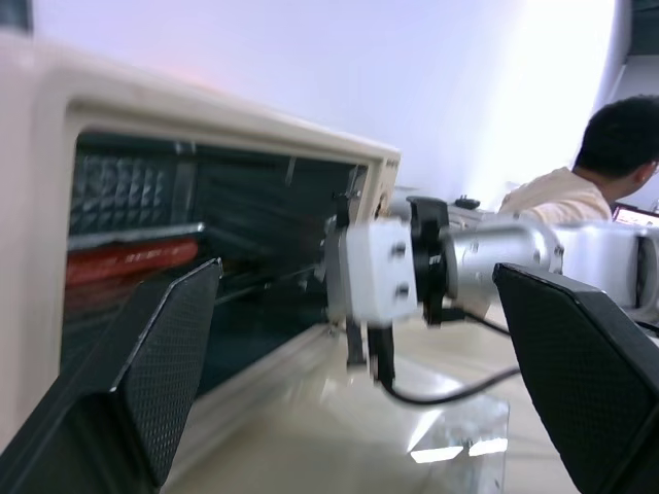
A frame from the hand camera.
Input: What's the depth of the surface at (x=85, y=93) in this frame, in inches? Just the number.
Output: 4.2
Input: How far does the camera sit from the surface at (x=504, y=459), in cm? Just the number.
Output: 28.3
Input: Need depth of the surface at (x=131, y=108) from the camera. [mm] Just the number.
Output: 117
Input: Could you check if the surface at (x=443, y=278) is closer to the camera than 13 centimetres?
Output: No.
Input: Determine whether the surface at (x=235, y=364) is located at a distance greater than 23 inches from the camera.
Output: No.
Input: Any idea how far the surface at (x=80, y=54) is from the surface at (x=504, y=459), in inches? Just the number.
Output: 12.9
